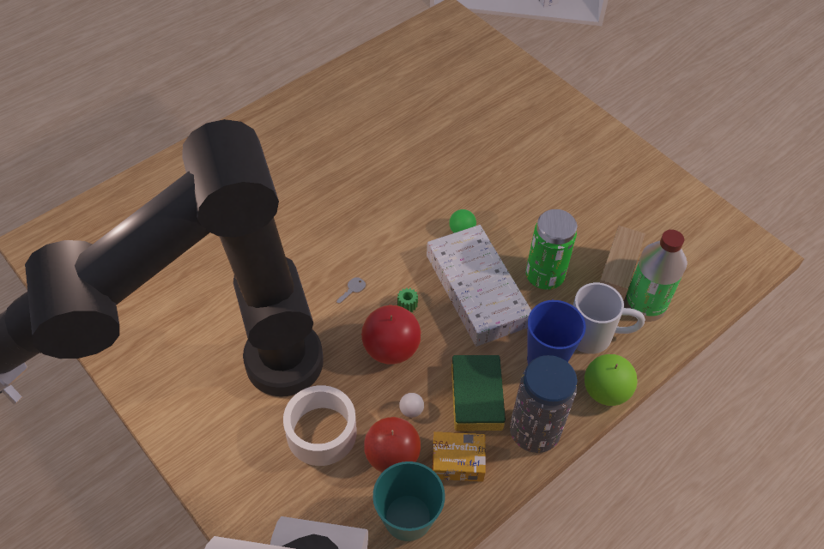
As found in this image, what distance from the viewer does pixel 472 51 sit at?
5.459ft

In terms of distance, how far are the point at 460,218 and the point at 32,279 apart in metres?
0.67

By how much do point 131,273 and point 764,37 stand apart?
2.64 meters

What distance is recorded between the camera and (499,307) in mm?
1288

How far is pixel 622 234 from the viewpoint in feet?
4.38

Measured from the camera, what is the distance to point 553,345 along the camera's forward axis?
1.29 meters

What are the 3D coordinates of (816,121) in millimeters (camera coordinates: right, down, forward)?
(1244, -471, 2732)

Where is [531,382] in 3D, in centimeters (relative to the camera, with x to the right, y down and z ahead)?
(14.7, 13.2, 108.8)

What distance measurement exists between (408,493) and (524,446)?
0.17 metres

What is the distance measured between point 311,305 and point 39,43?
80.08 inches

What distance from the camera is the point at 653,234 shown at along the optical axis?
1.42m

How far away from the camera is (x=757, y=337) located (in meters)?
2.27

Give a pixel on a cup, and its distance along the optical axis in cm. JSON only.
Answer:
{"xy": [554, 330], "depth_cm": 126.3}

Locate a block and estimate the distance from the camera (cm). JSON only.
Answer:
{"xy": [622, 259], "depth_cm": 130.8}

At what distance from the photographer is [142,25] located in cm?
293.4

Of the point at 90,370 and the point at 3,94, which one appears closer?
the point at 90,370

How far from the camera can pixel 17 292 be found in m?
2.31

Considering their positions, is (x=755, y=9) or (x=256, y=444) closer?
(x=256, y=444)

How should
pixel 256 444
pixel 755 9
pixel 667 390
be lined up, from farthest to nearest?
pixel 755 9 > pixel 667 390 > pixel 256 444
